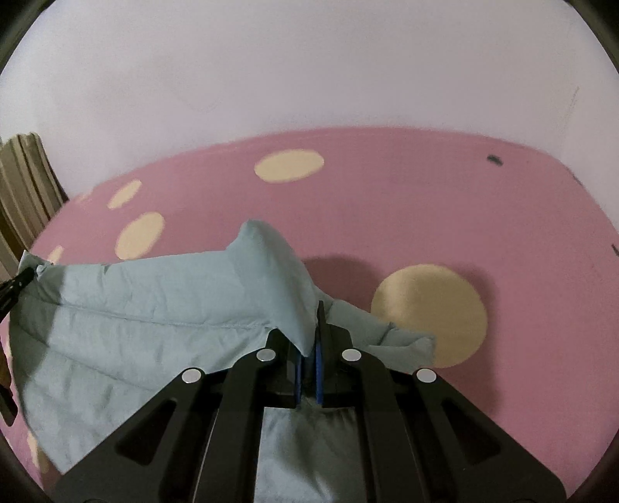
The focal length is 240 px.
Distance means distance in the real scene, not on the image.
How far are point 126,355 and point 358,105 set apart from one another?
0.533 meters

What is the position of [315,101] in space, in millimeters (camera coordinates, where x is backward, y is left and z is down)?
(-404, -13, -300)

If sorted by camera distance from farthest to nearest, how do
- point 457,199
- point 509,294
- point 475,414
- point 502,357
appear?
point 457,199 > point 509,294 > point 502,357 > point 475,414

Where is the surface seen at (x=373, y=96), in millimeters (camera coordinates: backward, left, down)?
(-381, -125, -306)

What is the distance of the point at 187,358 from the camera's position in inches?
6.72

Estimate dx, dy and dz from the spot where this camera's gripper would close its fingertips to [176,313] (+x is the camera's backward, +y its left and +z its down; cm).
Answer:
(-5.6, 11.7, 1.5)

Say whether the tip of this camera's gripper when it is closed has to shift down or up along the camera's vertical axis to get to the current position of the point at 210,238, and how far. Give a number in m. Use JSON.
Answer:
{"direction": "up", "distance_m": 0.056}

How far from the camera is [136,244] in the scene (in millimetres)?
295

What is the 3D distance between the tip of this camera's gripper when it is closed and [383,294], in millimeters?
97

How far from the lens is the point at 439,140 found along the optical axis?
37.8cm

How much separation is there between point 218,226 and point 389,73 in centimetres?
40.7

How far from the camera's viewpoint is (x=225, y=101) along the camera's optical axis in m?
0.406

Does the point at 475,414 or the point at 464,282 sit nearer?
the point at 475,414

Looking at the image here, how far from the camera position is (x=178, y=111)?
0.417 meters

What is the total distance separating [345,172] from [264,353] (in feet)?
0.973

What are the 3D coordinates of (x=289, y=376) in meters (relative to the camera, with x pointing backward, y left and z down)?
(-0.077, 0.007, 0.043)

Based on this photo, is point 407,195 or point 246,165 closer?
point 407,195

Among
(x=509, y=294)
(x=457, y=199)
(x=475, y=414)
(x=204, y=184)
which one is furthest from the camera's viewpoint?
(x=204, y=184)

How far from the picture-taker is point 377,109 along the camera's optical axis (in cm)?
40.0

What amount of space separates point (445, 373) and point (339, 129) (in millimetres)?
449

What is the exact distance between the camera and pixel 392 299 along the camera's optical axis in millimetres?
197

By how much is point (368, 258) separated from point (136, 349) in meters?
0.247

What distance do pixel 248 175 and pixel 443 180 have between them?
0.296 metres

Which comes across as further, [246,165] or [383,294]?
[246,165]

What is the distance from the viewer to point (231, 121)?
0.444 m

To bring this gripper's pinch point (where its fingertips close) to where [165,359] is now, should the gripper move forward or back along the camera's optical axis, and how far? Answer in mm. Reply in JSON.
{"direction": "forward", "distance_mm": 42}

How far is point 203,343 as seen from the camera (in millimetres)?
177
